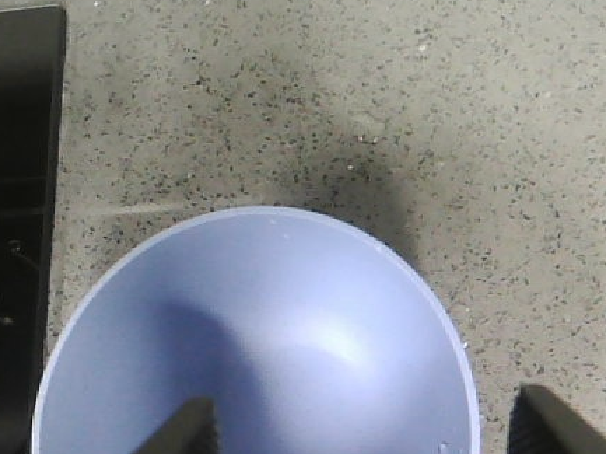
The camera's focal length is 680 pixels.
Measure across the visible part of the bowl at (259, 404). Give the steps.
Actual size ≈ 15.0 cm
Opposite edges: (37, 406), (477, 406)
Size in pixels = 477 - 37 = 440 px
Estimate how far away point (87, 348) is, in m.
0.256
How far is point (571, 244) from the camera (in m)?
0.297
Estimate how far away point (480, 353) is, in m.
0.291
